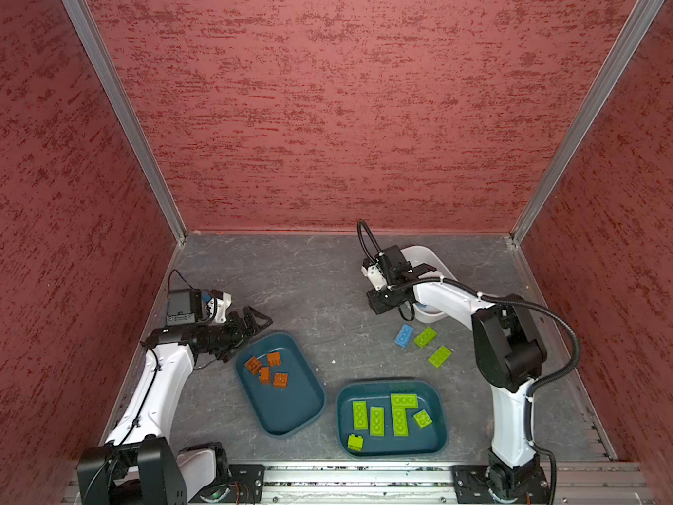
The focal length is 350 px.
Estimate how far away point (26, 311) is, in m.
0.641
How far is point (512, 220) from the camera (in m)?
1.253
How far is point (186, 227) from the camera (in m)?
1.276
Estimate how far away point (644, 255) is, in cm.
77.7
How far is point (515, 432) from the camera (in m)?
0.608
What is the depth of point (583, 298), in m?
0.961
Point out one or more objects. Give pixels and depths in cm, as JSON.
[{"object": "green small brick", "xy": [354, 442], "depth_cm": 78.8}, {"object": "orange small brick", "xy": [254, 366], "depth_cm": 90.4}, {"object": "blue long brick", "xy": [406, 331], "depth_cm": 100.2}]
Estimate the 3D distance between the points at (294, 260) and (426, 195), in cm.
48.5
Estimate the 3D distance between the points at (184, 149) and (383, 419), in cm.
92.0
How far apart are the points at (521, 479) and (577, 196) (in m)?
0.762
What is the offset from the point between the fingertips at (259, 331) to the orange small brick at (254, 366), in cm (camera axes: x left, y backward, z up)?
2.6, -6.7, -10.1
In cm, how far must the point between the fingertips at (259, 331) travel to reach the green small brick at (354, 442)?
33.0
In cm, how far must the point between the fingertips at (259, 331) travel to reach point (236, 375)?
12.4
